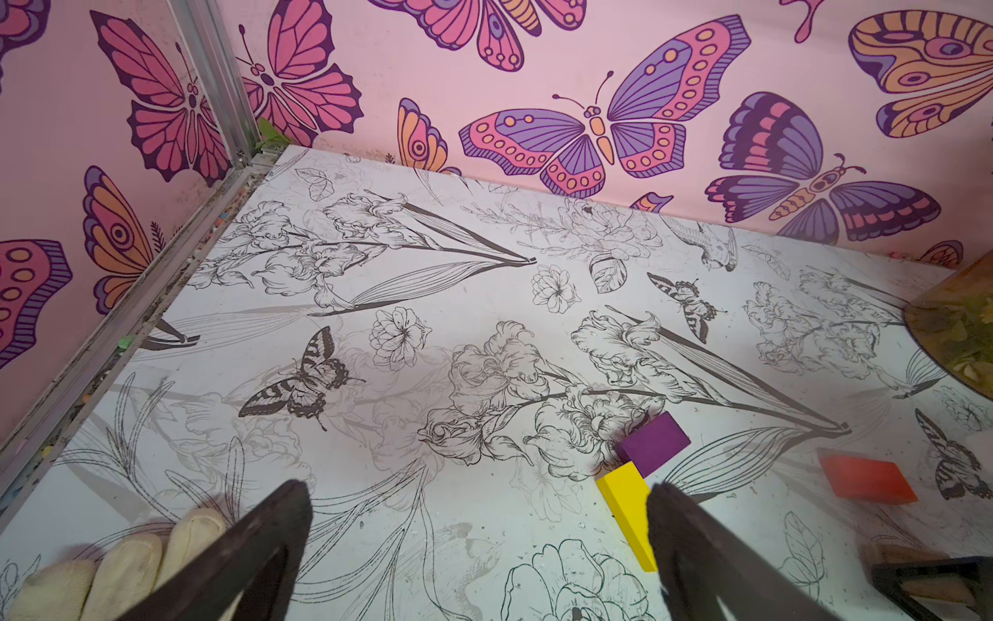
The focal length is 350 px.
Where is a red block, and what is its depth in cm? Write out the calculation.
Pixel: (863, 479)
Edges: (864, 500), (870, 459)
Size in the image = √((870 - 864)² + (500 - 459)²) = 41 px
Real size ≈ 3.4 cm
Distance from the camera = focal length × real size / size in the image = 350 × 3.4 / 41 = 29.0 cm
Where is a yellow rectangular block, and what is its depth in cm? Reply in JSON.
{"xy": [622, 486], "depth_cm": 26.2}
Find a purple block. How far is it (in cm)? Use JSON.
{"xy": [653, 445], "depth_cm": 28.6}
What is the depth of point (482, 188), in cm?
47.8
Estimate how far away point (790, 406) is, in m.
0.34
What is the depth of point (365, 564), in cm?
22.3
